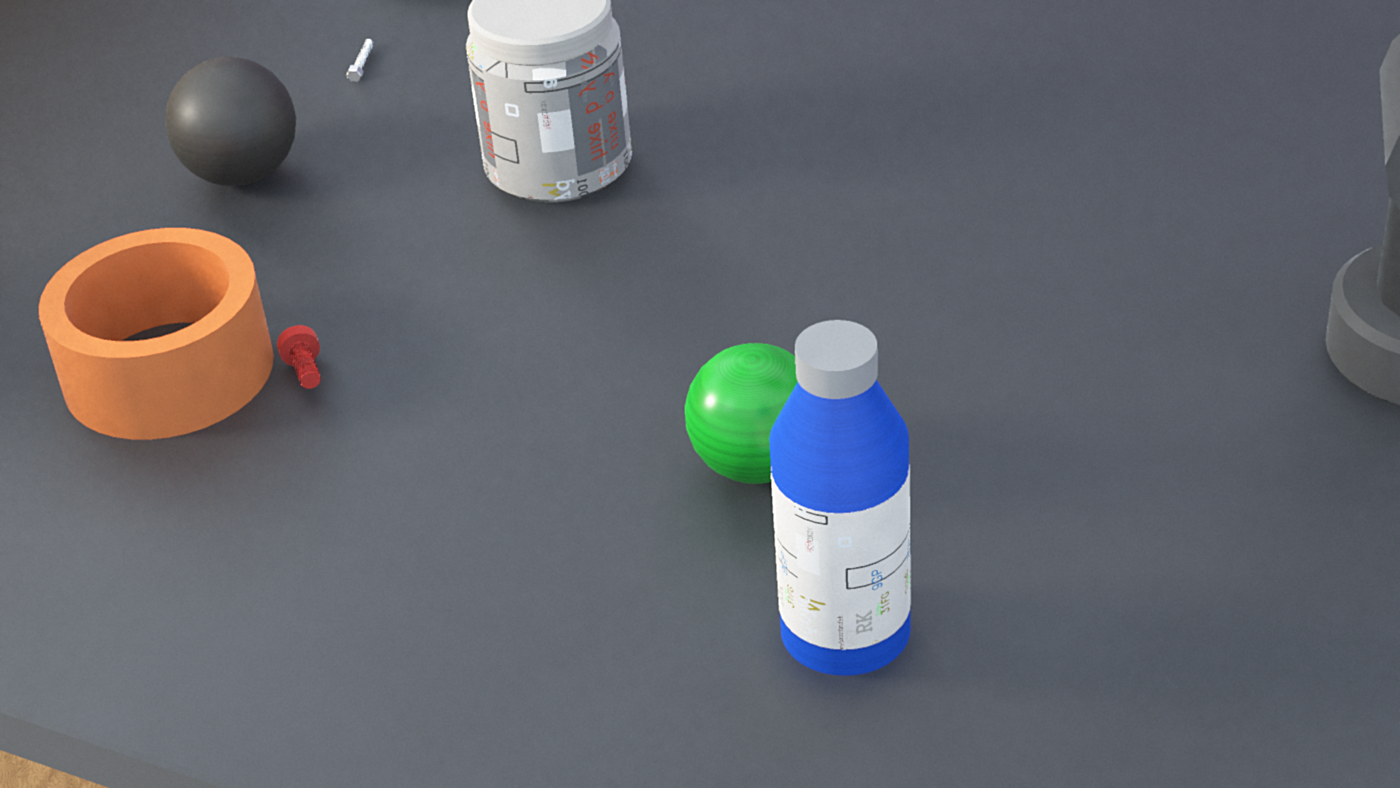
Report the depth value at the bolt at <301, 353>. 107.7 centimeters
Report the depth value at the ball at <739, 409>. 96.8 centimeters
Report the depth value at the jar at <549, 96>. 113.7 centimeters
Report the depth value at point <649, 369>. 107.4 centimeters
Report the depth value at point <707, 472>. 101.6 centimeters
Report the depth value at point <483, 119>. 116.6 centimeters
